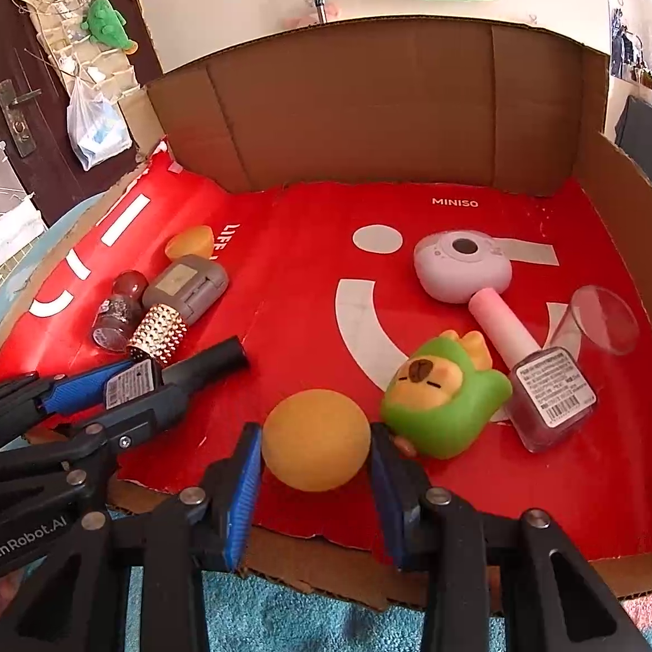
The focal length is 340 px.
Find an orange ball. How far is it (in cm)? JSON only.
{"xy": [316, 441], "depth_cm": 10.3}
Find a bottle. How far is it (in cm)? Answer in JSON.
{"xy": [135, 383], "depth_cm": 14.7}
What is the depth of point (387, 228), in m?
0.216
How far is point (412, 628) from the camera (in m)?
0.087
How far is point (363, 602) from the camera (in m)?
0.066
